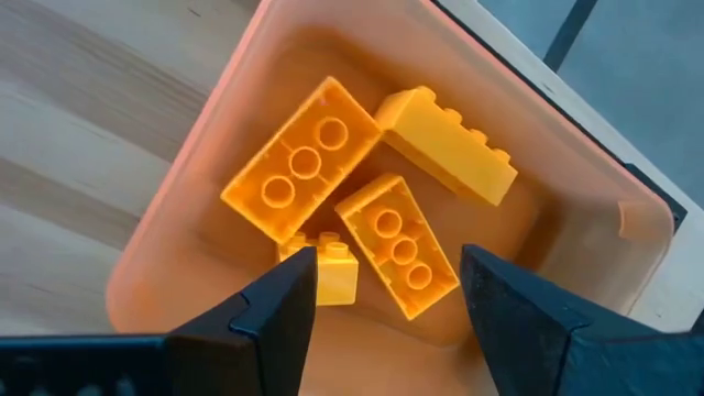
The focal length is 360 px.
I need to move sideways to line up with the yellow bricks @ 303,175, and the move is 3.3cm to the left.
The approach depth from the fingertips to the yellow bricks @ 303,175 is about 4.0cm.
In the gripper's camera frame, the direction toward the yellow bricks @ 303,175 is up.
